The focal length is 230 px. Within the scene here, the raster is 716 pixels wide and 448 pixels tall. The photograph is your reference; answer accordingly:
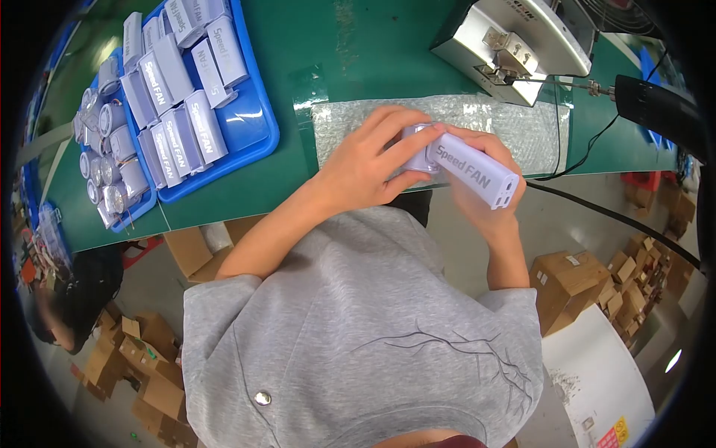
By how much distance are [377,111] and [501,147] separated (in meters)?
0.131

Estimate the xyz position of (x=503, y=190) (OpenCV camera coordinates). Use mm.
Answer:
(111, -22, 158)

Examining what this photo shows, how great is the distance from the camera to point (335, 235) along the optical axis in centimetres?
36.3

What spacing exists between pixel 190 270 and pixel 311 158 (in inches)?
33.53

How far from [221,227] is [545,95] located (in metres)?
1.224

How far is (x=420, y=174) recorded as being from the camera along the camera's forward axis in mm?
245

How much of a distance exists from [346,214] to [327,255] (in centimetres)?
9.8

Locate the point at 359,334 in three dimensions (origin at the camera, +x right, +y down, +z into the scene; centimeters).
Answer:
(-0.4, 10.4, 18.7)

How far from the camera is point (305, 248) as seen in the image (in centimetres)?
35.7

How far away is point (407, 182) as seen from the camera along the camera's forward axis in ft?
0.822

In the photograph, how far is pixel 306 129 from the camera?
0.885 ft

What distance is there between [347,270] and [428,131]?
0.570 ft

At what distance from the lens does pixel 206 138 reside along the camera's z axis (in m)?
0.235

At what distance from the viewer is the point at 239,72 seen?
0.667ft

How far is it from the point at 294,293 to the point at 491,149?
10.32 inches

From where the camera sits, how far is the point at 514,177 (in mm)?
155

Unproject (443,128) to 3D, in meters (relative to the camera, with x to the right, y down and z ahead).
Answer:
(0.080, -0.090, 0.211)

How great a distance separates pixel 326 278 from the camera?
0.912 ft
